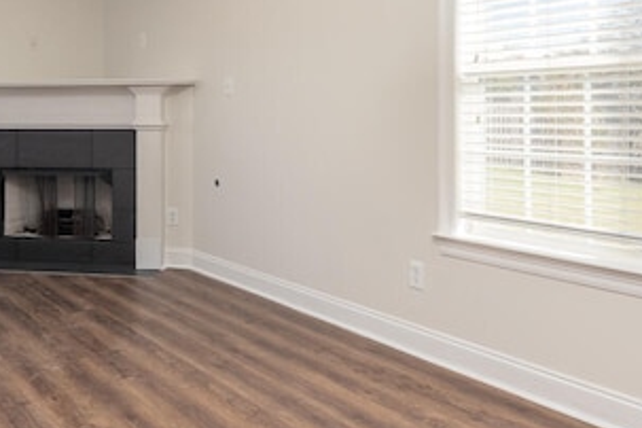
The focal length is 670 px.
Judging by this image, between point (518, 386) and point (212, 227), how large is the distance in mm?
2453

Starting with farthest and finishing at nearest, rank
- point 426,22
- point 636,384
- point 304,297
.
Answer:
point 304,297 > point 426,22 > point 636,384

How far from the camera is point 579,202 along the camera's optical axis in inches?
112

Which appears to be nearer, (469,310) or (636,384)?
(636,384)

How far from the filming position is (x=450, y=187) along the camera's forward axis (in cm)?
322

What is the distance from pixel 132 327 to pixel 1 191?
2.11 metres

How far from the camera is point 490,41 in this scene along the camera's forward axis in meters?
3.04

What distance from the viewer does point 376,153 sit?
3535 mm

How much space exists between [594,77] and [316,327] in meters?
1.89

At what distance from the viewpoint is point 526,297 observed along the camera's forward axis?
298cm

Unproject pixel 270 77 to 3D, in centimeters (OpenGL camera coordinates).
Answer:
(-33, 87, -417)

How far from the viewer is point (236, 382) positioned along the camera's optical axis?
2987 mm

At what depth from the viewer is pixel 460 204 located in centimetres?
324

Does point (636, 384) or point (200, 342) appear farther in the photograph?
point (200, 342)

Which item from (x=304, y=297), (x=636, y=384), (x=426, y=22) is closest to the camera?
(x=636, y=384)

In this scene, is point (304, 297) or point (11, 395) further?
point (304, 297)

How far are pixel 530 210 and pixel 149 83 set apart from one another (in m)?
2.85

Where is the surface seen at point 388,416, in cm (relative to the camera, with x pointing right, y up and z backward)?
(24, -77, -276)

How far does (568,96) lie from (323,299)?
1.75 meters

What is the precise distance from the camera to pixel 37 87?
15.6 ft

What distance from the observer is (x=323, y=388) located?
2.98m

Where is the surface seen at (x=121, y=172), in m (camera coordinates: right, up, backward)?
(-1.52, 0.31, -4.91)

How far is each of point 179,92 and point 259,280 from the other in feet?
5.23
